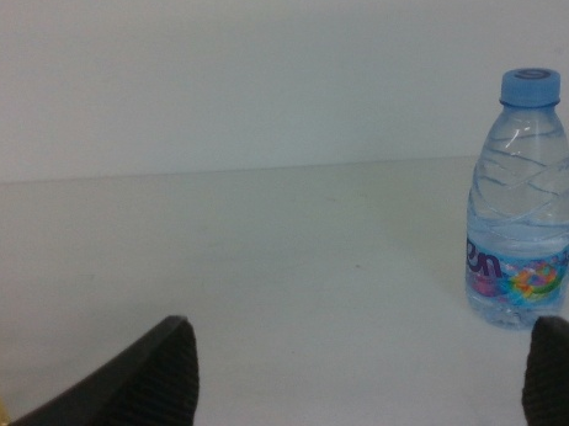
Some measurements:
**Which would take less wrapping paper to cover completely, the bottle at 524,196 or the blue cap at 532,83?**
the blue cap

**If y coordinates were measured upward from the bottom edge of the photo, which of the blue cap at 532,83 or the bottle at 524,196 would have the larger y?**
the blue cap

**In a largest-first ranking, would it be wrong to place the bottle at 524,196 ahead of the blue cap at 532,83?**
no

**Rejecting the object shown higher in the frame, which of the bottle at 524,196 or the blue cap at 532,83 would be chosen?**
the bottle

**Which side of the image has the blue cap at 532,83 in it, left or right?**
right

